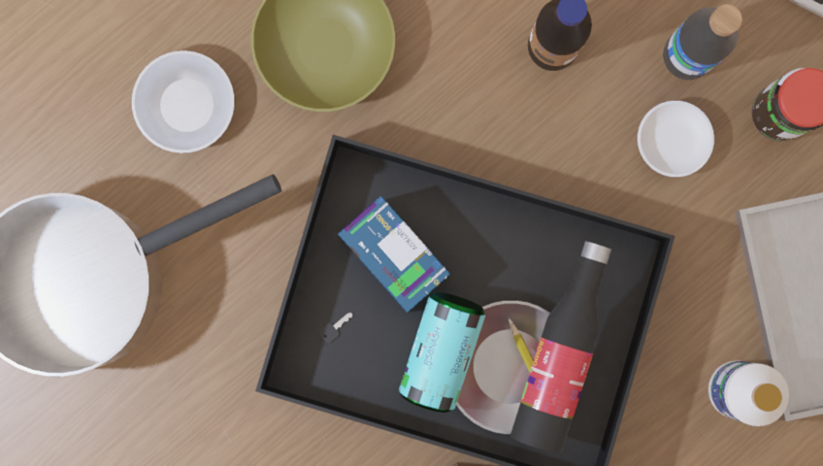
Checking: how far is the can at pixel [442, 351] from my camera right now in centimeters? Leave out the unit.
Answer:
175
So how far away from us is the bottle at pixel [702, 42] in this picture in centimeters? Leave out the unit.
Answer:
170
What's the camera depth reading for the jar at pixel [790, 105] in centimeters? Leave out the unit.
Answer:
172
